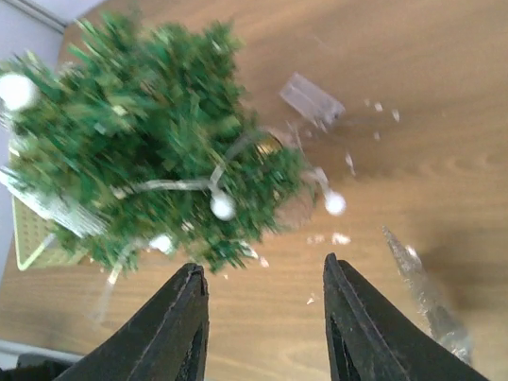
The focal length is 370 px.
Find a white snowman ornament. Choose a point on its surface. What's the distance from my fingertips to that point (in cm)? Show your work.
Where the fingertips would meet: at (264, 282), depth ≈ 9.6 cm
White snowman ornament: at (17, 90), depth ≈ 17.4 cm
Ahead = object depth - fingertip depth = 17.4 - 9.6 = 7.8 cm
Right of the fingertips ≈ -11.7 cm
Down from the fingertips ≈ -6.4 cm
Total distance = √(ahead² + right² + down²) = √(7.8² + (-11.7)² + (-6.4)²) = 15.4 cm
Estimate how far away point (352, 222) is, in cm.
35.5
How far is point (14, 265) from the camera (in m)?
0.695
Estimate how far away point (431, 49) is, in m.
0.363
